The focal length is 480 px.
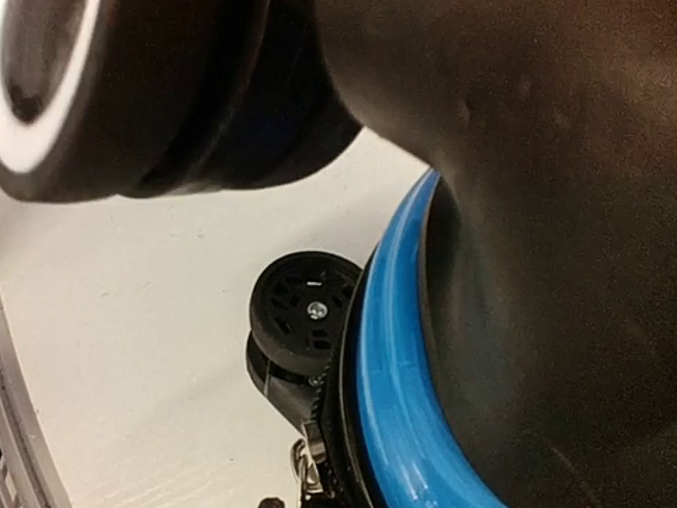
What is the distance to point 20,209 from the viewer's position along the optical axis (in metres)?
0.280

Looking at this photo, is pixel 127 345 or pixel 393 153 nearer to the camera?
pixel 127 345

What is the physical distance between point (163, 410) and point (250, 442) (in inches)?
1.78

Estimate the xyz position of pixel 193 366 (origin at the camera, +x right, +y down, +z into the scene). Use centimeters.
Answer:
(-7.1, 5.5, 22.4)

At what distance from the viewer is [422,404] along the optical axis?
7.4cm

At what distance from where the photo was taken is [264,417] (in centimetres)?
21.1

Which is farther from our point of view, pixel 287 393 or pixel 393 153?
pixel 393 153

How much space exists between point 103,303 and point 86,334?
20 mm

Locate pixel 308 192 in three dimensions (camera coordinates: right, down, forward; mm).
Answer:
(-18, -37, 289)

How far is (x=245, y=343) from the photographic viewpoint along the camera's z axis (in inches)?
9.12

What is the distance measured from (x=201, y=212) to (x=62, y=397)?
0.133 meters

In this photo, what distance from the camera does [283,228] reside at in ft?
0.898

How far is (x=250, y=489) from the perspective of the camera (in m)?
0.191

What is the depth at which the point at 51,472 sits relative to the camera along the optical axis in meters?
0.189

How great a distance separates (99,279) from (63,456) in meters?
0.102

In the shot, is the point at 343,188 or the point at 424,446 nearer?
the point at 424,446

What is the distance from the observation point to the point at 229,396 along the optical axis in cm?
21.6
